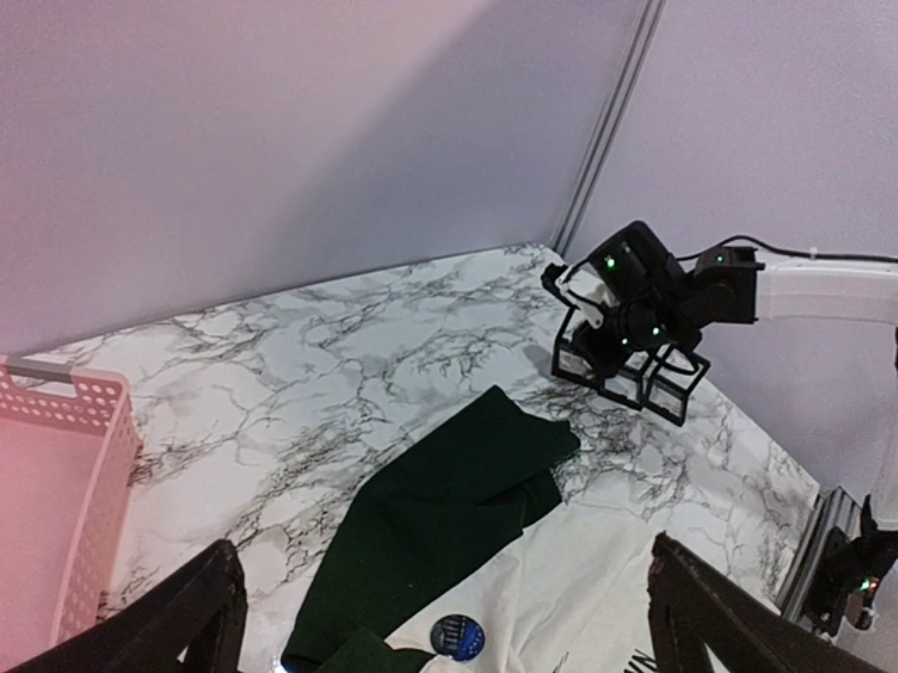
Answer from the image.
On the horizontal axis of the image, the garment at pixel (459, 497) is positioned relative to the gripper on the right.
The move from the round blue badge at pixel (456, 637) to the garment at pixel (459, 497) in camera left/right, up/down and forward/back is 0.4 cm right, 8.7 cm up and 10.8 cm forward.
